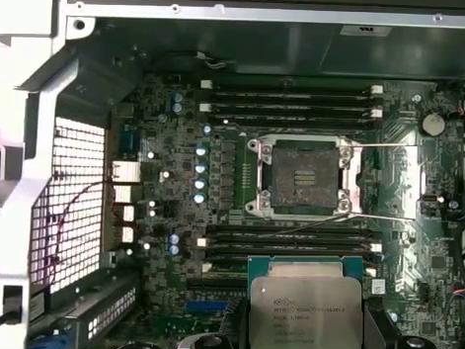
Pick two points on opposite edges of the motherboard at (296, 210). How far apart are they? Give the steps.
Actual size: about 29.2 cm
Edges: (113, 209), (446, 212)
Size in pixels = sqrt((446 - 113)^2 + (212 - 209)^2) = 333 px
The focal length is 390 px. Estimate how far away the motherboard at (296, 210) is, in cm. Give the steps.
Distance from the camera = focal length * actual size / size in pixels = 390 * 29.2 / 333 = 34.2 cm
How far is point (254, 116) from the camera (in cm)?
35.0
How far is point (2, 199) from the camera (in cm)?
36.1
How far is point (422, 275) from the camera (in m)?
0.348
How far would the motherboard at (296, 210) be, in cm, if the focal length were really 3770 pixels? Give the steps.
Distance from the camera = focal length * actual size / size in pixels = 3770 * 29.2 / 333 = 330.6 cm
